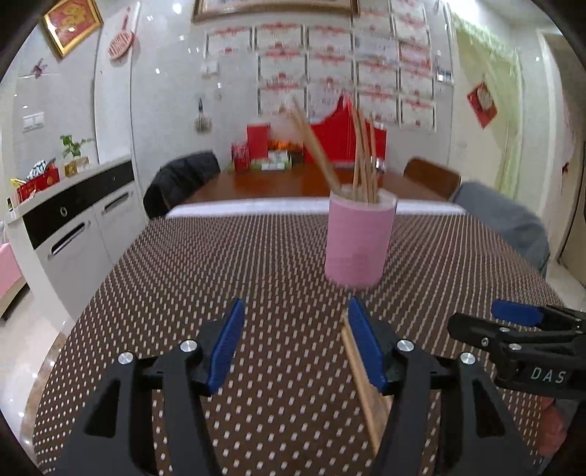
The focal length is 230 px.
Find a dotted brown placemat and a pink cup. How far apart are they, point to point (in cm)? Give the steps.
Dotted brown placemat: pixel (285, 412), depth ≈ 14.1 cm
Pink cup: pixel (359, 229), depth ≈ 23.5 cm
Offset in the image plane ≈ 16.7 cm
Depth offset = 23.5 - 14.1 = 9.4 cm
Distance = √(offset in the image plane² + depth offset²) = √(16.7² + 9.4²) = 19.2 cm
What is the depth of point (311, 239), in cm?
38.0
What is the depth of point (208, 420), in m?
0.128
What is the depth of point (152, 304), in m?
0.234
